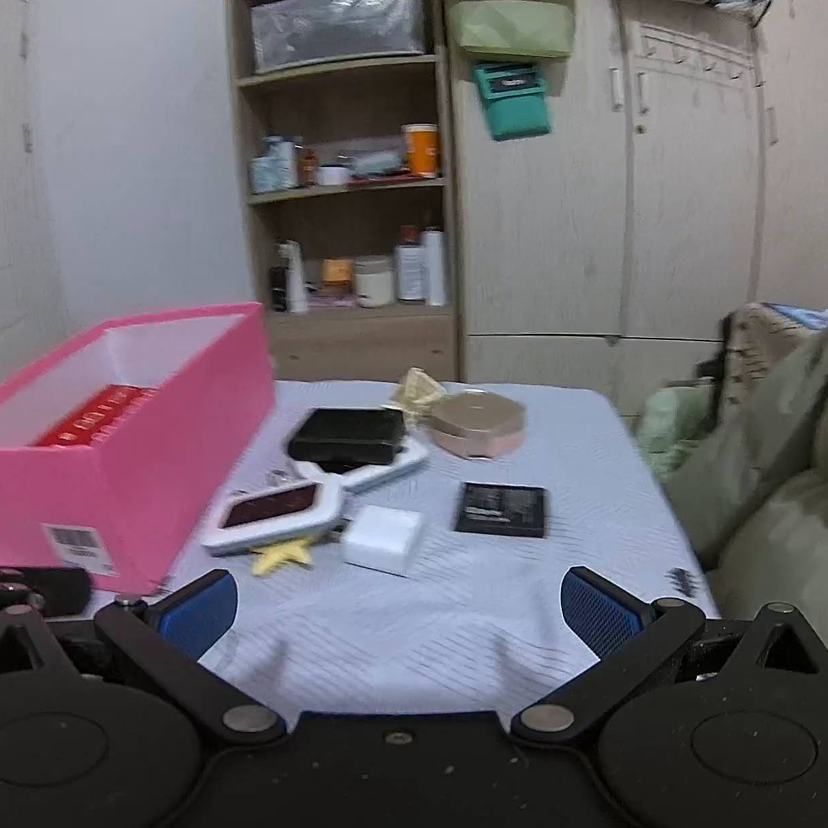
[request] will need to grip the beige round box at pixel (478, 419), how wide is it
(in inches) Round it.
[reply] 3 in.
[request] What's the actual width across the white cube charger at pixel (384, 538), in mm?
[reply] 47 mm.
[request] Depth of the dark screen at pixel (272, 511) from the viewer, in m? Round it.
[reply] 0.33 m.
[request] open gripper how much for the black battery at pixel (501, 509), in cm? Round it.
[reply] 6 cm.
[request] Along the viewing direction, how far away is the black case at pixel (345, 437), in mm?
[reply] 397 mm.
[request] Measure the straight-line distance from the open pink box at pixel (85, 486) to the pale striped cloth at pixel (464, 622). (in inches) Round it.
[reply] 9 in.
